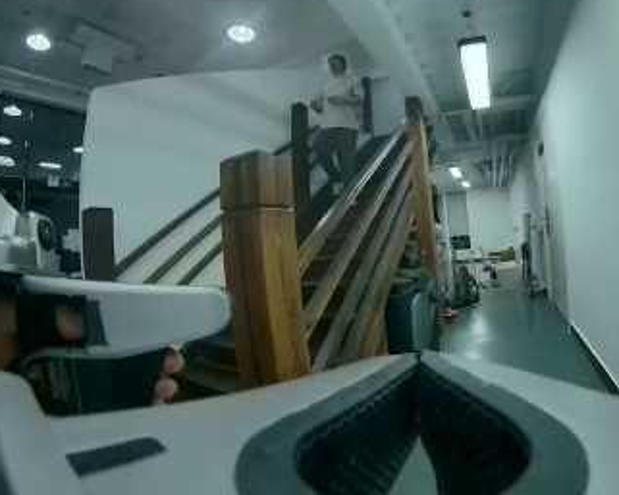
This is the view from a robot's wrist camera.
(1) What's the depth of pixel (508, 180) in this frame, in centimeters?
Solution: 348.9 cm
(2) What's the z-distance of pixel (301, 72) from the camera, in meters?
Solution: 3.300 m
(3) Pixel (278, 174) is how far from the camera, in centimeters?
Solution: 85.1 cm
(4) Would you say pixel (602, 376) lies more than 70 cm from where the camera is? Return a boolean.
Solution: True
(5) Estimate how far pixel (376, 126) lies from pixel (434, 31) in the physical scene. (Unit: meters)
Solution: 2.915 m
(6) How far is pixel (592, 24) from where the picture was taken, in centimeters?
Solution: 65.3 cm
